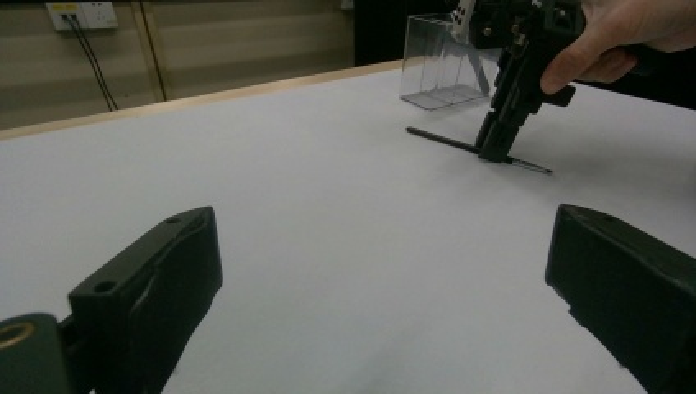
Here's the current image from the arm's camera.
Query: Based on this photo, what's the distance between the container at pixel <444, 69> and the pen at pixel <444, 138>? (Unit: m)
Result: 0.101 m
Query: Nearer to camera: pixel <327, 43>, or the pen at pixel <444, 138>?
Result: The pen at pixel <444, 138>
Query: What's the as-the-crow-flies distance from pixel <206, 128> to pixel <549, 181>? (Unit: m)
Result: 0.339 m
Query: Pick the farther one: the container at pixel <444, 69> or pixel <250, 225>.
Result: The container at pixel <444, 69>
Query: Tell me the distance between the camera and pixel <383, 375>. (Unit: m)
Result: 0.168 m
Query: How far off is pixel <659, 229> from whoever took this picture? (Unit: m)
Result: 0.271 m
